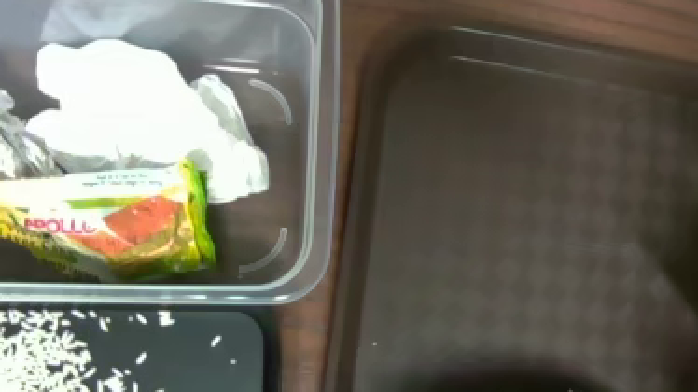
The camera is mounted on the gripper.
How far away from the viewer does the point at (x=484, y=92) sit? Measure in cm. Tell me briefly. It's about 33.5 centimeters away.
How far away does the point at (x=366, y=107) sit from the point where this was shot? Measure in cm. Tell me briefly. Approximately 32.7 centimeters.
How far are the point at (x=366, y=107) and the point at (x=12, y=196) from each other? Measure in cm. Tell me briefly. Around 17.0 centimeters, point to point.
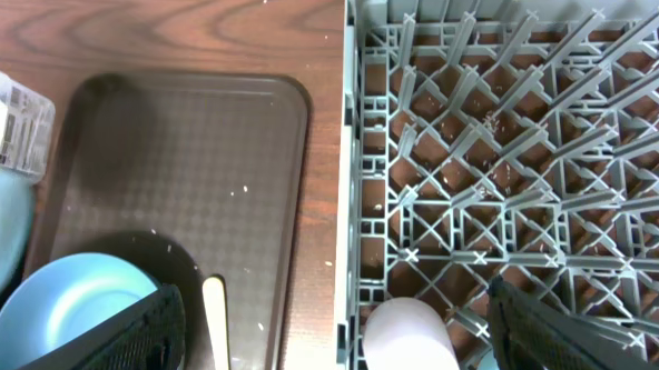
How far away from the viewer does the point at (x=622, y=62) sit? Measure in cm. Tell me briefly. It's about 37.3 centimeters away.
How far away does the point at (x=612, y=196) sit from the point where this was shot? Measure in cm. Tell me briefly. Approximately 33.0 centimeters.
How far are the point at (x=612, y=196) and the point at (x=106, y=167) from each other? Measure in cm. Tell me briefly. Around 54.1 centimeters, point to point.
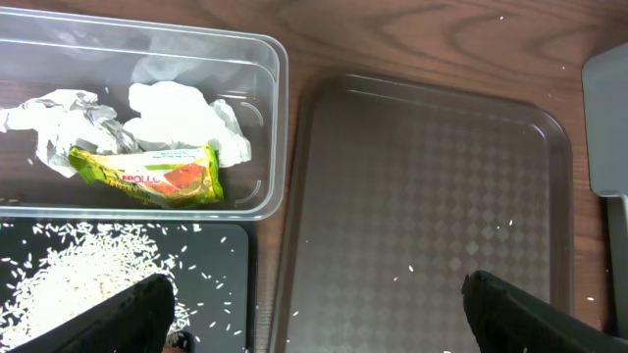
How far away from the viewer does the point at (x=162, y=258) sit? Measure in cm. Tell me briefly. It's about 28.4 centimeters away.
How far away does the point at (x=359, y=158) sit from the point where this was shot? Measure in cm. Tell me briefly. Approximately 32.7 centimeters.
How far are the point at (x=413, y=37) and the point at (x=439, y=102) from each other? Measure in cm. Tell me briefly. Around 8.0 centimeters, point to point.
